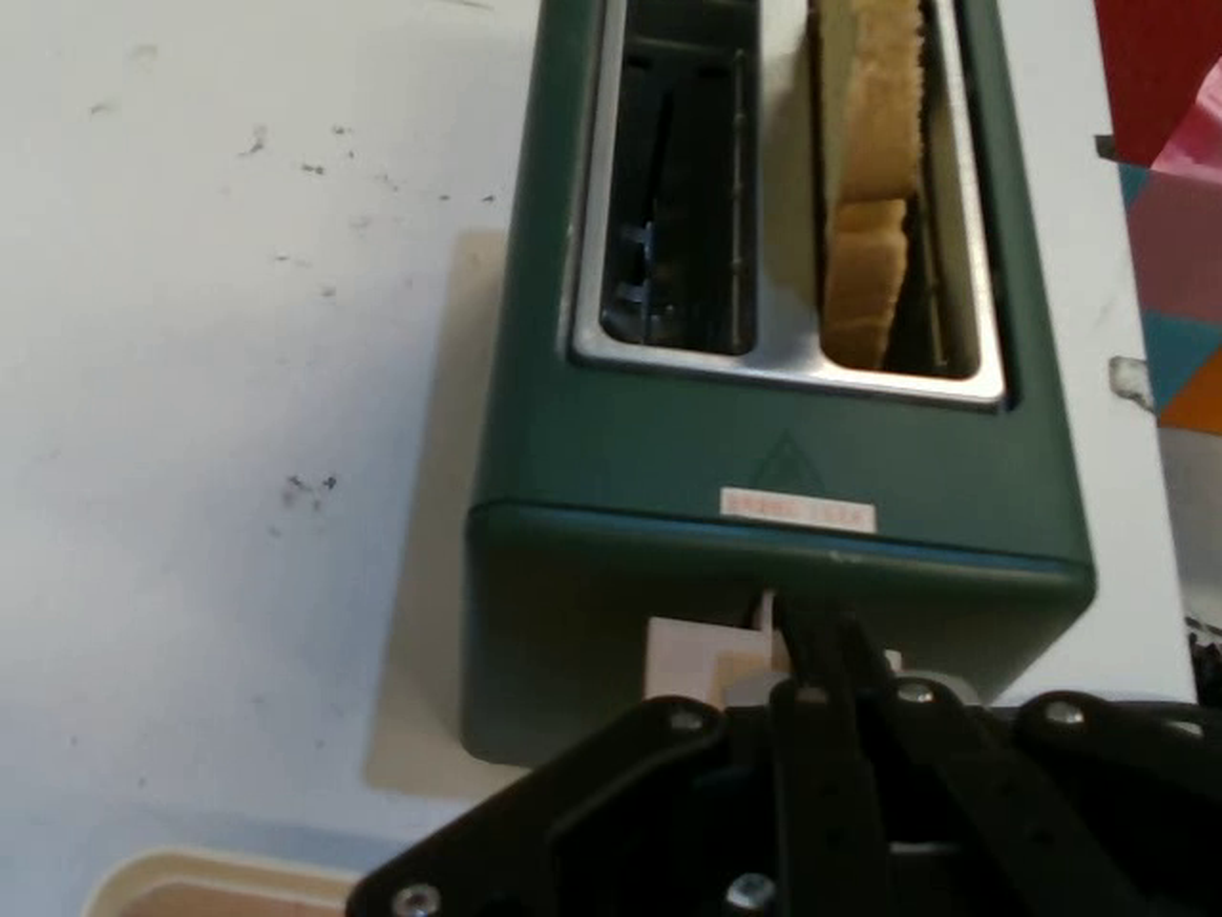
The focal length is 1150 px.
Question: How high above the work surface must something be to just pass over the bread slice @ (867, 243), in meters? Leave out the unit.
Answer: 0.183

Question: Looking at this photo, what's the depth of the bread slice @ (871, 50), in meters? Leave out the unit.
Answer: 0.224

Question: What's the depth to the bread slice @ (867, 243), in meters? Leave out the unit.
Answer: 0.239

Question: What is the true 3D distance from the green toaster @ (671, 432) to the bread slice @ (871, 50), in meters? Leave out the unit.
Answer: 0.083

